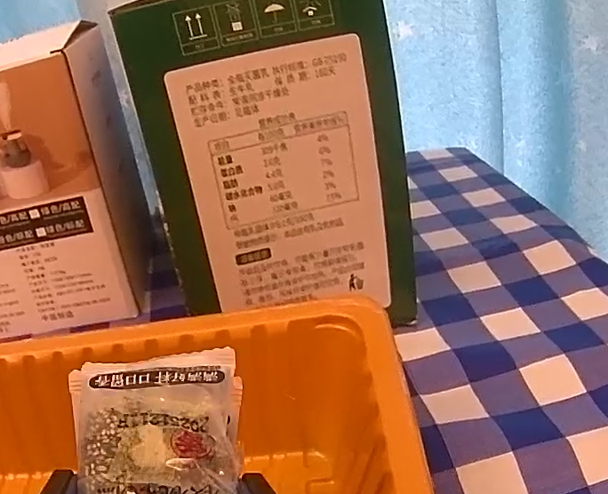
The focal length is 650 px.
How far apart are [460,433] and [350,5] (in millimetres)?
205

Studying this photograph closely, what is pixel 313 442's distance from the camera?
0.975 ft

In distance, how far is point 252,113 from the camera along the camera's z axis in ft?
1.02

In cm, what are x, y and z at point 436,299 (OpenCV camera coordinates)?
(8.1, 3.1, 40.4)

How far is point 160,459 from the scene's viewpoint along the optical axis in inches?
5.30

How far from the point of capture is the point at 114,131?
0.42 metres

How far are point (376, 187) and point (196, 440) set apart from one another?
8.85 inches

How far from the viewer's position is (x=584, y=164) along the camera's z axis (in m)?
0.68

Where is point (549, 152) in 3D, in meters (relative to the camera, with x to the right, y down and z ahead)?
(0.273, -0.107, 0.696)

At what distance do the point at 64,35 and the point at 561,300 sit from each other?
0.34 meters

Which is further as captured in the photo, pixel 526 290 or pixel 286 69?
pixel 526 290

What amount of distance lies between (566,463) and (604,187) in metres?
0.48

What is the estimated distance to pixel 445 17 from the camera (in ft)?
1.91

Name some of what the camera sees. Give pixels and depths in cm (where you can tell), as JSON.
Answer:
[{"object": "green carton", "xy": [284, 159], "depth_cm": 32.5}, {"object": "clear speckled snack packet", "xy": [156, 470]}]

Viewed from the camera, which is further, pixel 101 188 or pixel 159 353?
pixel 101 188

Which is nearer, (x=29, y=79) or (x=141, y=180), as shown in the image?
(x=29, y=79)

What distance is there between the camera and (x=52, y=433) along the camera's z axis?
292mm

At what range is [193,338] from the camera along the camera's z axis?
28.1 cm
